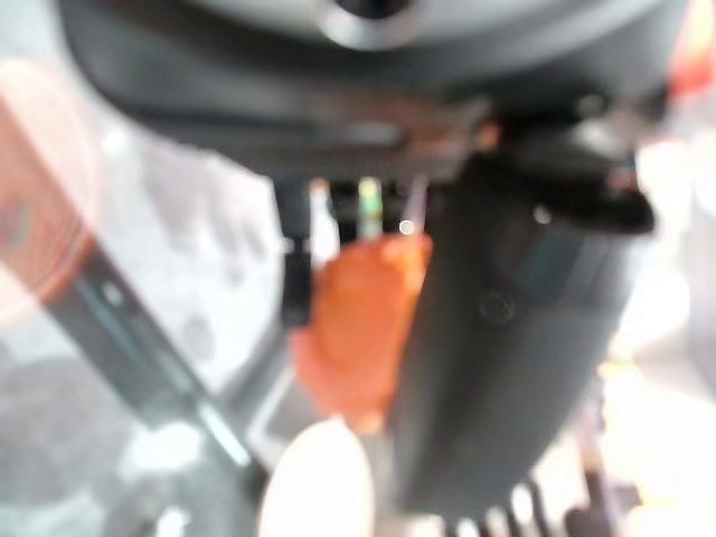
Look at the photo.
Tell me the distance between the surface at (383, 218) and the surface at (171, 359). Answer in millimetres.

261 millimetres

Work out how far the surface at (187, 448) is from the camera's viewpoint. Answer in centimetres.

30.2 centimetres

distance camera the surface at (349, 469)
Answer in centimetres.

46.2 centimetres

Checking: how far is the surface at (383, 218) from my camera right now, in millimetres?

162 millimetres

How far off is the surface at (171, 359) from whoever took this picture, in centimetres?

31.1 centimetres

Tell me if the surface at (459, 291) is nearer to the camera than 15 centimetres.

Yes

